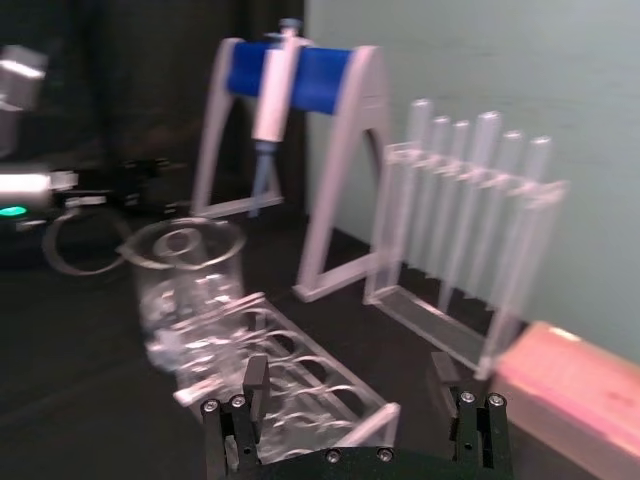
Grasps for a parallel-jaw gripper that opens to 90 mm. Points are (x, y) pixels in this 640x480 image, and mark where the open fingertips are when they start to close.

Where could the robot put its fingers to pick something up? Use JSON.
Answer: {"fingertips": [[296, 370], [322, 362]]}

